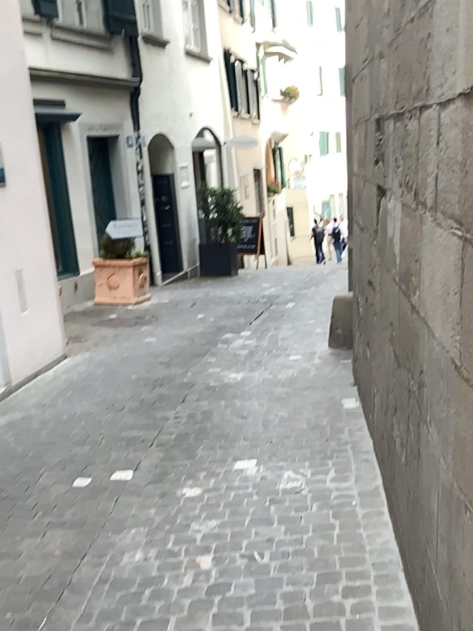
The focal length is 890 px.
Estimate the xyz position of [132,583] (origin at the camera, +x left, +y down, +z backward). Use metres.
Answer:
(0.39, 1.00, -3.30)

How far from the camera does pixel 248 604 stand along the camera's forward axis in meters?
3.03

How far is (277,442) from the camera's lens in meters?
4.92

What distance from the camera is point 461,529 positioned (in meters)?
2.07

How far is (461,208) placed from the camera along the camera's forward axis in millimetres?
2026

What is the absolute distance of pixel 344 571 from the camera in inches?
126

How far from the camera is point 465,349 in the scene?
1.97m

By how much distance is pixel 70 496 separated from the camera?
14.1ft

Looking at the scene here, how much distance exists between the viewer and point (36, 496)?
421cm

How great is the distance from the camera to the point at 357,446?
4.73 metres
